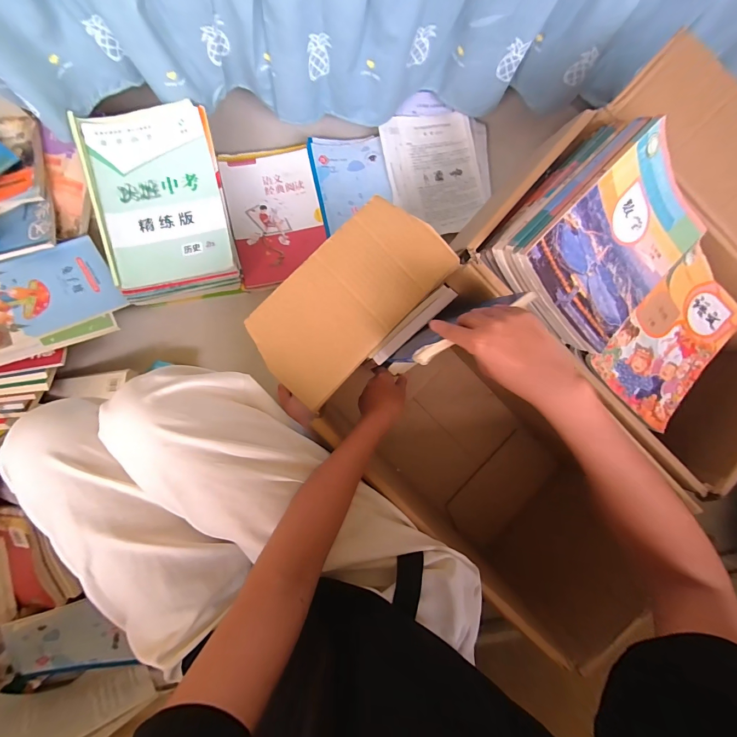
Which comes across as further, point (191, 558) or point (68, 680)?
point (68, 680)

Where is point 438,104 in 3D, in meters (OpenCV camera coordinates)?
(0.158, -0.592, 0.750)

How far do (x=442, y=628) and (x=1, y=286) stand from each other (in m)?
0.868

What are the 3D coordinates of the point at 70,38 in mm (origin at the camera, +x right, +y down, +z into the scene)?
(-452, -500, 507)

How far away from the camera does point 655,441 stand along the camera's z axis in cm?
49.3

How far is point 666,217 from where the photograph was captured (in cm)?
48.1

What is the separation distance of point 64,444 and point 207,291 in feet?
1.305

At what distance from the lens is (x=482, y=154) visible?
0.771 m

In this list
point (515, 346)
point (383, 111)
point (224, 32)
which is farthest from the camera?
point (383, 111)

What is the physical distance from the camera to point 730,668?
0.772 feet

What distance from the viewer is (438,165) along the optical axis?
29.73 inches

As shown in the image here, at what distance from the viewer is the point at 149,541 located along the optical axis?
13.90 inches

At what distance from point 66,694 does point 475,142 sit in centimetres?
143.7

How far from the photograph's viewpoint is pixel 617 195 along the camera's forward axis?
450 millimetres

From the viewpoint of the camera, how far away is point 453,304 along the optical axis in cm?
53.3

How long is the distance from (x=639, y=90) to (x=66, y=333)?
1.007m

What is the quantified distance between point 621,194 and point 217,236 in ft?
2.051

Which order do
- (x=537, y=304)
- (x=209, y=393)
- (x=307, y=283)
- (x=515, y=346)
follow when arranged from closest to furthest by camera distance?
1. (x=515, y=346)
2. (x=209, y=393)
3. (x=307, y=283)
4. (x=537, y=304)

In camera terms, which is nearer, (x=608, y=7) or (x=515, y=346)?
(x=515, y=346)

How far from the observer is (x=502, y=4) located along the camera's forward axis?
514 mm

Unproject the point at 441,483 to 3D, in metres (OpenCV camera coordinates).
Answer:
(0.172, 0.271, 0.786)

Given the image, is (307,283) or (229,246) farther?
(229,246)

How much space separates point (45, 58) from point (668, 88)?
0.930 meters
